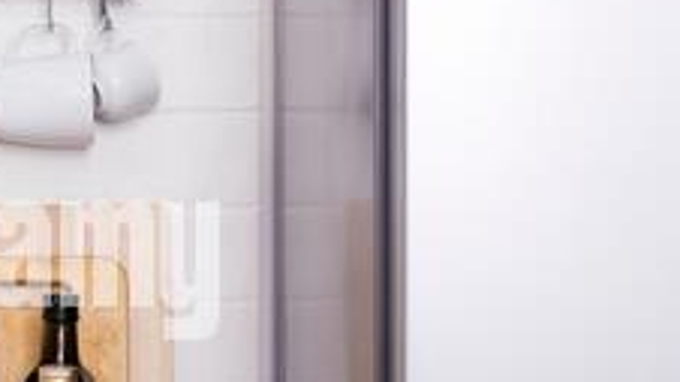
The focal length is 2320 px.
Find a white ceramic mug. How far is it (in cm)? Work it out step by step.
Location: (43, 91)
Endpoints: (40, 145), (46, 25)
Span in pixels = √((46 − 40)² + (145 − 25)²) = 120 px
Actual span ≈ 10.2 cm
Depth = focal length × actual span / span in pixels = 2320 × 10.2 / 120 = 197.2 cm
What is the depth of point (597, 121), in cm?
159.5
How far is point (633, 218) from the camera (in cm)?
159.6
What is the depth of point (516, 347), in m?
1.601
